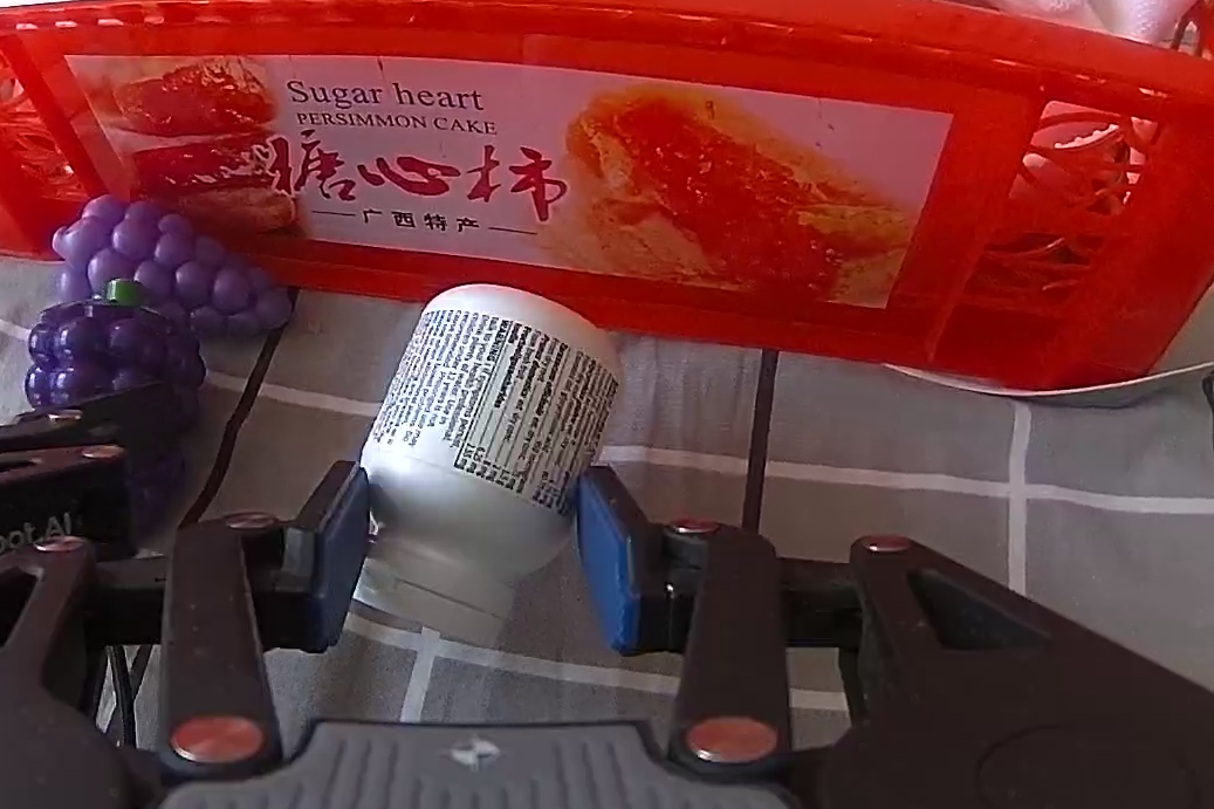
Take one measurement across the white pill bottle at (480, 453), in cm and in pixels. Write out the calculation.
Actual span ≈ 5.9 cm
Edge pixels: (417, 621), (540, 297)
Span in pixels = √((540 - 417)² + (621 - 297)²) = 347 px
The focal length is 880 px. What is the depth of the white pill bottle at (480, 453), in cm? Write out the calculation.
Depth = focal length × actual span / span in pixels = 880 × 5.9 / 347 = 15.0 cm
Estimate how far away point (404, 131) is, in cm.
20.5
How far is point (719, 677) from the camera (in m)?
0.07
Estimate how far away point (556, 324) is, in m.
0.15
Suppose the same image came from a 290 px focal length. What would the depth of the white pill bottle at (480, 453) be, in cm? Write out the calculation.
Depth = focal length × actual span / span in pixels = 290 × 5.9 / 347 = 4.9 cm
